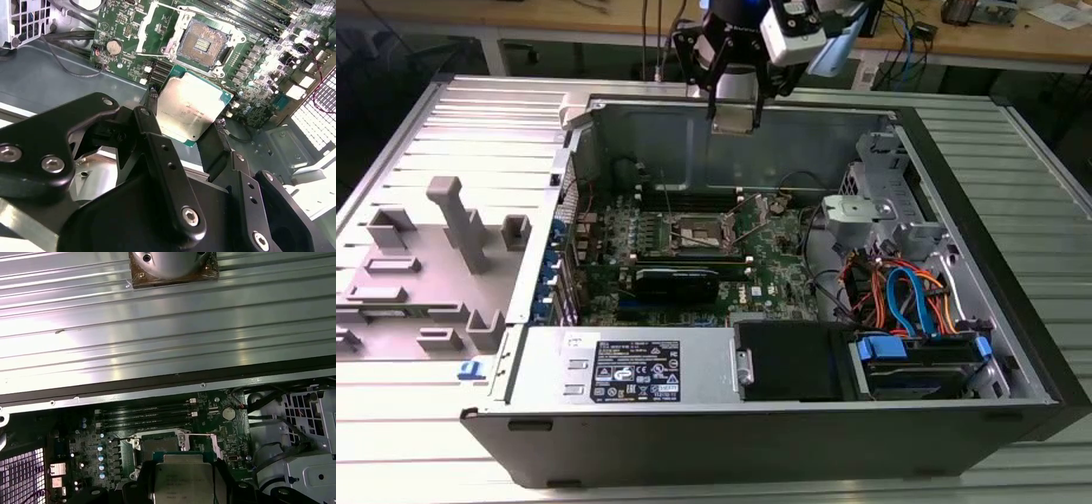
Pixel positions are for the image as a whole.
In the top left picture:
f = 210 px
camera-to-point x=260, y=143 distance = 0.31 meters
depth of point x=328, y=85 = 0.27 meters
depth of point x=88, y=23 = 0.29 meters
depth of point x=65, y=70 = 0.28 meters
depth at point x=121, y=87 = 0.30 meters
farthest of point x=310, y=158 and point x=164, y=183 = Point x=310, y=158
